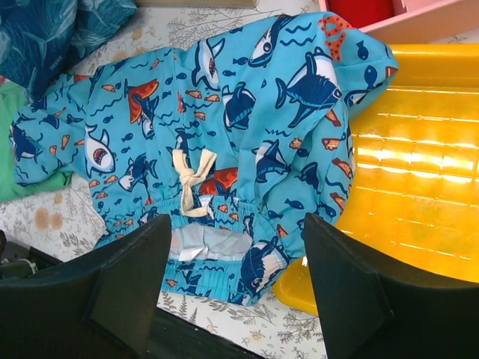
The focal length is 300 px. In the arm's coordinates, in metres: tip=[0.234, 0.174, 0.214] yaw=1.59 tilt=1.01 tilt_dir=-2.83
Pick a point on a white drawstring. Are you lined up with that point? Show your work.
White drawstring: at (190, 179)
Going straight down, the gripper lands at: (290, 214)
Gap right in the picture ~ -0.136 m
Gap up in the picture ~ 0.039 m
Picture right, in the arm's axes = (cos(yaw), sin(yaw)) = (cos(1.59), sin(1.59)) = (-0.019, 1.000)
Picture up, in the arm's axes = (-sin(yaw), cos(yaw)) = (-1.000, -0.019)
Move = gap right * picture right + gap up * picture up = -0.136 * (-0.019, 1.000) + 0.039 * (-1.000, -0.019) = (-0.036, -0.137) m
Target = tip + move = (0.234, 0.174) + (-0.036, -0.137) = (0.198, 0.037) m
Distance to move = sqrt((-0.036)**2 + (-0.137)**2) = 0.142 m
Lined up (within 0.02 m)? 0.142 >= 0.02, so no
